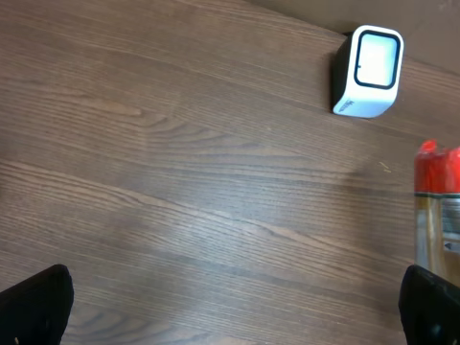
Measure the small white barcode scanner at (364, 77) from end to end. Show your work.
Real size ≈ 13.8 cm
Edges: (359, 116), (372, 26)
Size in the image = sqrt((372 - 359)^2 + (116 - 26)^2) = 91 px
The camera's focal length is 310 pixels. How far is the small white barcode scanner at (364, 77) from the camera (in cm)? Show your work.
Distance from the camera = focal length * real size / size in the image = 310 * 13.8 / 91 = 47.0 cm
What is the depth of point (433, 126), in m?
0.567
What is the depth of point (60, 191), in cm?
42.0
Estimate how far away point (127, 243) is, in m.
0.422
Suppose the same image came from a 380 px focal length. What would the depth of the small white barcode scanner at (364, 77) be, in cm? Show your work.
Distance from the camera = focal length * real size / size in the image = 380 * 13.8 / 91 = 57.6 cm
